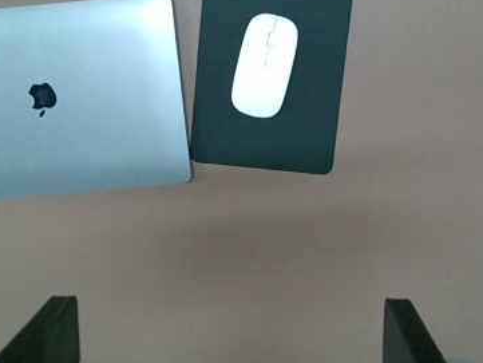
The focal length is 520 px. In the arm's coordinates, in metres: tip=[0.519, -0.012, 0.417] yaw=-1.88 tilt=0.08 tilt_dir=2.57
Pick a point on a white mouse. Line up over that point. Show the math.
White mouse: at (268, 51)
Spot straight below the gripper: (263, 108)
Offset right in the image: about 0.006 m
Offset up in the image: about 0.063 m
Image right, in the arm's axes = (cos(yaw), sin(yaw)) = (cos(-1.88), sin(-1.88)) = (-0.304, -0.953)
Image up, in the arm's axes = (-sin(yaw), cos(yaw)) = (0.953, -0.304)
Move = offset right * image right + offset up * image up = 0.006 * (-0.304, -0.953) + 0.063 * (0.953, -0.304) = (0.058, -0.025) m
Target = tip + move = (0.519, -0.012) + (0.058, -0.025) = (0.577, -0.037) m
Length of the move = sqrt(0.058^2 + (-0.025)^2) = 0.063 m
Lined up already (within 0.02 m)? 0.063 >= 0.02, so no
